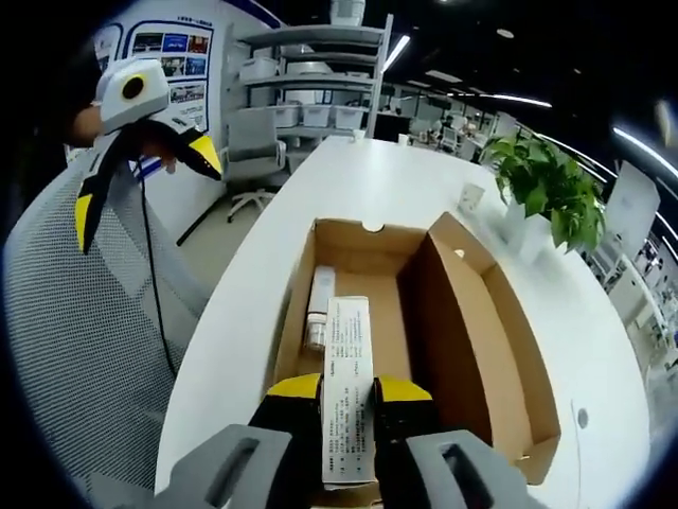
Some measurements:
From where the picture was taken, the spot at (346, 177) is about 65 centimetres away.
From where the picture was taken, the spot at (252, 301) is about 28 centimetres away.
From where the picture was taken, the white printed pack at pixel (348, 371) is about 11 centimetres away.
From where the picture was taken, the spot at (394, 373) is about 23 centimetres away.
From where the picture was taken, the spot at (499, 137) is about 39 centimetres away.
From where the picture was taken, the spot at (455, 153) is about 413 centimetres away.
